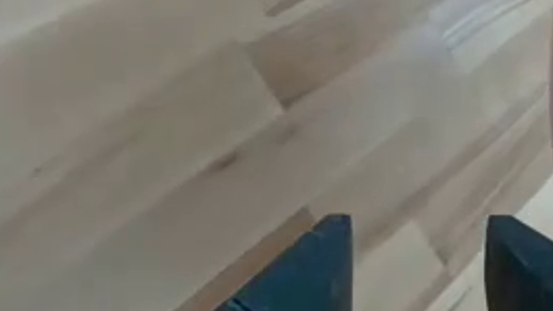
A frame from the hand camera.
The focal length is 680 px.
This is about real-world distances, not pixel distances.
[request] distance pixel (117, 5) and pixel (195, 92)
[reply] Approximately 53 mm
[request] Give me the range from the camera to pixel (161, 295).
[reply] Approximately 309 mm
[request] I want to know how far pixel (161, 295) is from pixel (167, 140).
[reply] Approximately 69 mm
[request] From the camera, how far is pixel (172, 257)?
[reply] Approximately 314 mm
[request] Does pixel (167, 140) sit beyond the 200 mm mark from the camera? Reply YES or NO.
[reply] YES
